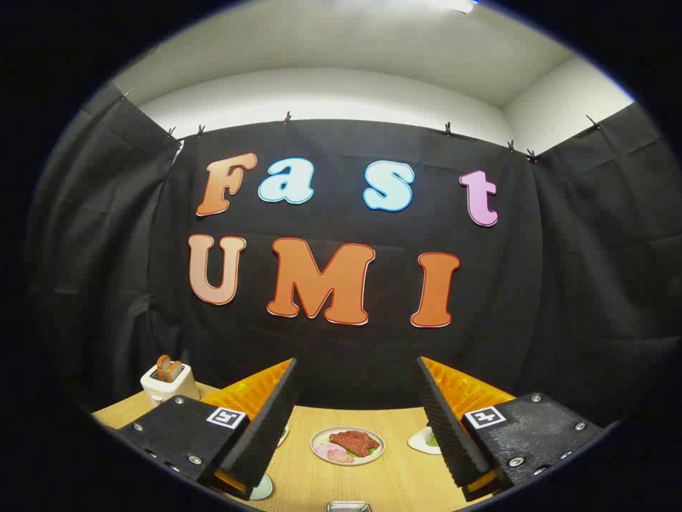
the spot at pixel (335, 217) range from camera - 32.4 inches.
larger camera distance the spot at pixel (211, 152) or the spot at pixel (440, 291) - The spot at pixel (211, 152).
the spot at pixel (440, 291) / the spot at pixel (349, 319) distance - 13.8 inches.
